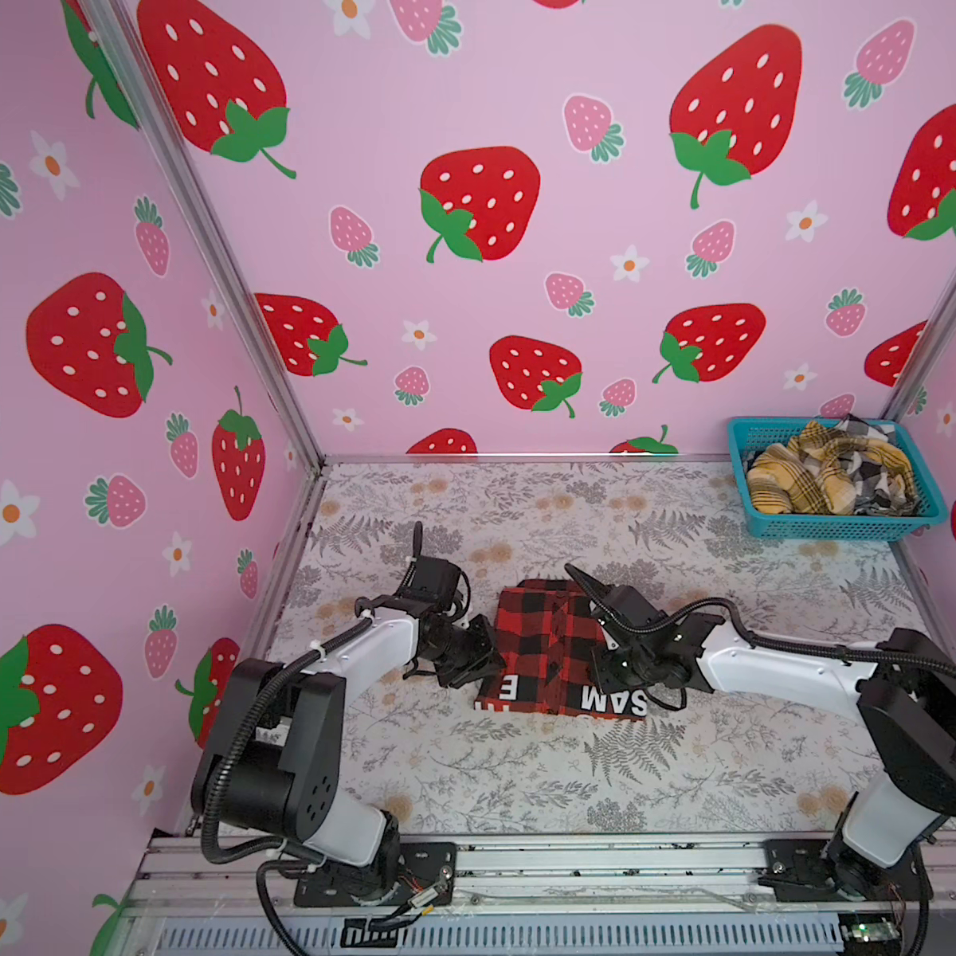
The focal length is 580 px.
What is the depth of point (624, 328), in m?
1.04
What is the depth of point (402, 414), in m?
1.18
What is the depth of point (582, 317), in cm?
102.5
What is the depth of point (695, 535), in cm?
111.3
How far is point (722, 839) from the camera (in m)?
0.79
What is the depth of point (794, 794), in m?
0.82
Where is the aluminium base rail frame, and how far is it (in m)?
(171, 895), 0.744 m
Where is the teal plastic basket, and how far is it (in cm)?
(801, 479), 105.8 cm
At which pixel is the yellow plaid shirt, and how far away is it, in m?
(808, 475), 1.059 m
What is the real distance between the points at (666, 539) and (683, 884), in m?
0.56
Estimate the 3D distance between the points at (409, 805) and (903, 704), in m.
0.65
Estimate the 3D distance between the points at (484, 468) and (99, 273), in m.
0.69
